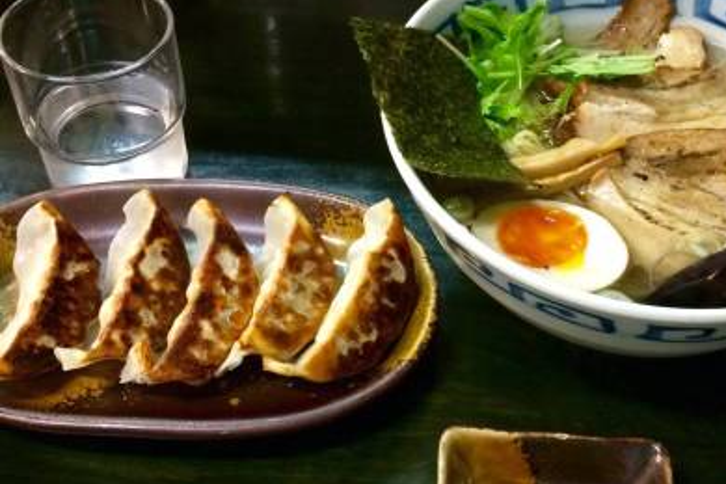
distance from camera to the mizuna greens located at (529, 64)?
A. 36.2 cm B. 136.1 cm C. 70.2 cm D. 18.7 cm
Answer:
C
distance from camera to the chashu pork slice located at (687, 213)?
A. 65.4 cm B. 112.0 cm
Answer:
A
